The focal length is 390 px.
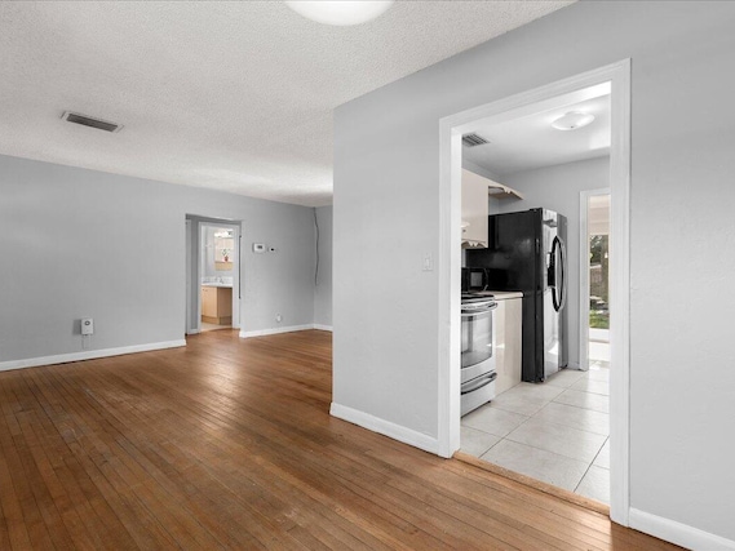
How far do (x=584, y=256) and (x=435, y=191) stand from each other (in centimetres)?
316

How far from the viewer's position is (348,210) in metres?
3.08

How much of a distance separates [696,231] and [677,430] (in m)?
0.84

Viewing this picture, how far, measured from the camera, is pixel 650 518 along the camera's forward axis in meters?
1.75

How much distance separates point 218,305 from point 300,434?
6509 mm

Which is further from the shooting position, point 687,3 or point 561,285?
point 561,285

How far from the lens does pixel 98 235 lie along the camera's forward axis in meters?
5.16

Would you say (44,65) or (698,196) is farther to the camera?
(44,65)

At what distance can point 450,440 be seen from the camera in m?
2.45

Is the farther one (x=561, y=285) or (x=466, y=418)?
(x=561, y=285)

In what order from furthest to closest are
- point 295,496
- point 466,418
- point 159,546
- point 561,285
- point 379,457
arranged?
point 561,285 → point 466,418 → point 379,457 → point 295,496 → point 159,546

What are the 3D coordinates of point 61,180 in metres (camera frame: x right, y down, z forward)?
(-3.92, -1.22, 4.86)

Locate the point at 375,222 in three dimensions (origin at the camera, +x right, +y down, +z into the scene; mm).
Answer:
(54, -390, 2879)

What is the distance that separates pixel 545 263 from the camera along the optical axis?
4.33 metres

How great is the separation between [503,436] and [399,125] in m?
2.31

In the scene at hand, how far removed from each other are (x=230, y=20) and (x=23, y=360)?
4.85m

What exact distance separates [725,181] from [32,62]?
151 inches

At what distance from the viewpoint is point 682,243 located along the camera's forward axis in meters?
1.69

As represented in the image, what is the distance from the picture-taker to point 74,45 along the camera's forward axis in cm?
229

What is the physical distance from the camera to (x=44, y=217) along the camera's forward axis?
4.71 meters

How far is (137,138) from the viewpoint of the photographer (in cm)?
394

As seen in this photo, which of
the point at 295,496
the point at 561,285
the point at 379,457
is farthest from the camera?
the point at 561,285

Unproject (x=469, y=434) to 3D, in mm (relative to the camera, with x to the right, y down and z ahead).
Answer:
(738, 1155, 2858)
